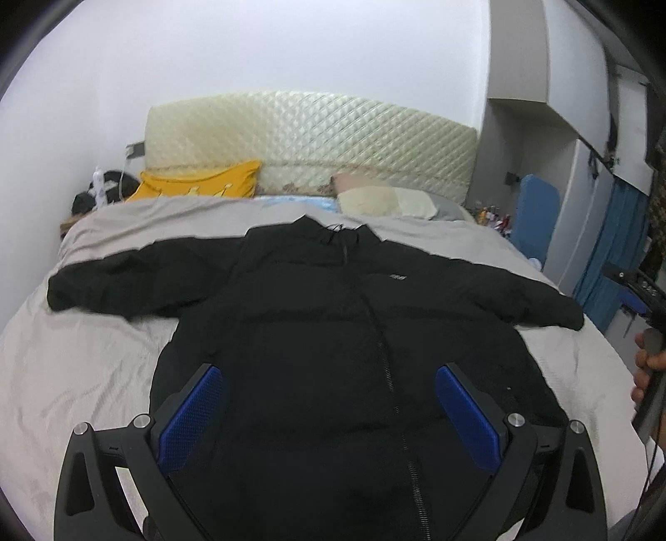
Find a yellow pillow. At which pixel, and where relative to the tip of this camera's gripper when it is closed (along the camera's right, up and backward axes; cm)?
(200, 183), offset (-54.5, 47.9, -78.7)

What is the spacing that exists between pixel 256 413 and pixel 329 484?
10.1 centimetres

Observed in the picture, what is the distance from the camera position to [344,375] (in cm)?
27.8

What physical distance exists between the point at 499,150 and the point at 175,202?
5.447ft

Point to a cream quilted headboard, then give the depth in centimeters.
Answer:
[312, 146], 104.1 centimeters

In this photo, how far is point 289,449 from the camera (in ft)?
0.650

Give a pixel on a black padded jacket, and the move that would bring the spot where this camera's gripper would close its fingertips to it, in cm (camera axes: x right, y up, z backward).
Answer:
(333,333), offset (0.5, -2.3, -19.9)

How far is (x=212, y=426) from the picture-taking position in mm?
205

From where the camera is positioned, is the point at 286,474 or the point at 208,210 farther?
the point at 208,210

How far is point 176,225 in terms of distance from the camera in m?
0.694

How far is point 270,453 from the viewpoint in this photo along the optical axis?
19.1 centimetres

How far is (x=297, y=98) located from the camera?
91.2 cm

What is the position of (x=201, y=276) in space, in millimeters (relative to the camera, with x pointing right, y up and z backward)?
(-219, 22, -400)

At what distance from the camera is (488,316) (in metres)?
0.414

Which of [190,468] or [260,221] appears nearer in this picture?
[190,468]

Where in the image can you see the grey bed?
[83,375]

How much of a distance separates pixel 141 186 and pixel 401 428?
129.1 cm

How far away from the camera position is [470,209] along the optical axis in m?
1.284

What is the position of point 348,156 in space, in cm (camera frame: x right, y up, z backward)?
(8.8, 61.5, -107.8)

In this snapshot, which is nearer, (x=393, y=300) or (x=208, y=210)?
(x=393, y=300)

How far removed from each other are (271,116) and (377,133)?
49.5 cm
